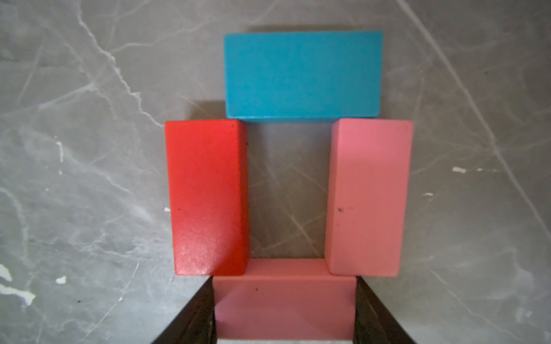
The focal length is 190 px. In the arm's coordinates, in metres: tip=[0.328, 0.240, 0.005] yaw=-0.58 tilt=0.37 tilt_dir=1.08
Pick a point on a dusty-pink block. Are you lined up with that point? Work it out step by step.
Dusty-pink block: at (283, 300)
Where the gripper would land: (282, 283)
Error right in the image ≈ 0.001 m
Error up in the image ≈ 0.003 m
Image right, in the arm's axes = (cos(yaw), sin(yaw)) = (cos(-0.58), sin(-0.58)) = (0.836, -0.548)
Image up, in the arm's axes = (-sin(yaw), cos(yaw)) = (0.548, 0.836)
Move = error right × image right + error up × image up = 0.001 × (0.836, -0.548) + 0.003 × (0.548, 0.836) = (0.002, 0.002) m
Target = tip + move = (0.328, 0.240) + (0.002, 0.002) = (0.330, 0.242) m
Distance to move = √(0.002² + 0.002²) = 0.003 m
Lined up (within 0.02 m)? 0.003 < 0.02, so yes
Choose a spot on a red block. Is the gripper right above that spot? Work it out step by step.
Red block: at (207, 196)
Where the gripper would land: (282, 283)
Error right in the image ≈ -0.030 m
Error up in the image ≈ 0.044 m
Image right, in the arm's axes = (cos(yaw), sin(yaw)) = (cos(-0.58), sin(-0.58)) = (0.836, -0.548)
Image up, in the arm's axes = (-sin(yaw), cos(yaw)) = (0.548, 0.836)
Move = error right × image right + error up × image up = -0.030 × (0.836, -0.548) + 0.044 × (0.548, 0.836) = (-0.001, 0.053) m
Target = tip + move = (0.328, 0.240) + (-0.001, 0.053) = (0.327, 0.293) m
Distance to move = √((-0.001)² + 0.053²) = 0.053 m
Lined up (within 0.02 m)? 0.053 ≥ 0.02, so no
